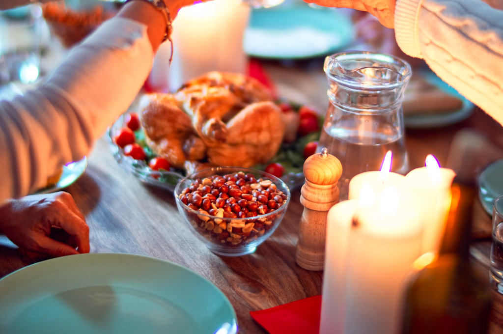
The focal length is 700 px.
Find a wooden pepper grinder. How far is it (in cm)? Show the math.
Pixel: (316, 208)
Edges: (307, 269), (325, 148)
Size in pixels = √((325 - 307)² + (269 - 148)²) = 122 px
Actual size ≈ 14.5 cm
Depth = focal length · actual size / size in pixels = 700 · 14.5 / 122 = 83.2 cm
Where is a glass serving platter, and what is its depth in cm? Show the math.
Pixel: (174, 176)
Edges: (113, 156), (304, 159)
Size in pixels = √((304 - 113)² + (159 - 156)²) = 191 px
Actual size ≈ 28.5 cm
Depth = focal length · actual size / size in pixels = 700 · 28.5 / 191 = 104.5 cm
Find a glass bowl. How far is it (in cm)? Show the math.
Pixel: (232, 207)
Edges: (176, 204), (286, 209)
Size in pixels = √((286 - 176)² + (209 - 204)²) = 110 px
Actual size ≈ 13.5 cm
Depth = focal length · actual size / size in pixels = 700 · 13.5 / 110 = 85.9 cm
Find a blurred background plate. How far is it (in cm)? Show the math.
Pixel: (297, 32)
Edges: (244, 36), (353, 28)
Size in pixels = √((353 - 244)² + (36 - 28)²) = 109 px
Actual size ≈ 26.6 cm
Depth = focal length · actual size / size in pixels = 700 · 26.6 / 109 = 170.8 cm
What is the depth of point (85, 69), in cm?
72.2
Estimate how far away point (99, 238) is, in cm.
90.7
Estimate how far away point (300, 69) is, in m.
1.589
